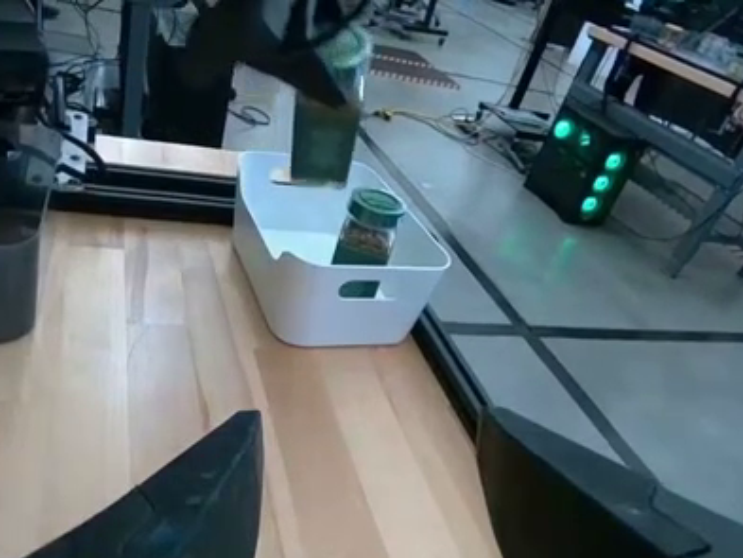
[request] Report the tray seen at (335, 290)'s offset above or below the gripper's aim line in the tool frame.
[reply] Down 6.7 cm.
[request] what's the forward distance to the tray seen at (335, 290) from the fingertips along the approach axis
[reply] 34.4 cm.
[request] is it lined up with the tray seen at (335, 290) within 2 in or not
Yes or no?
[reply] No.
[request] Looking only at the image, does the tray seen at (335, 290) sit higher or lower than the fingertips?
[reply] Higher.
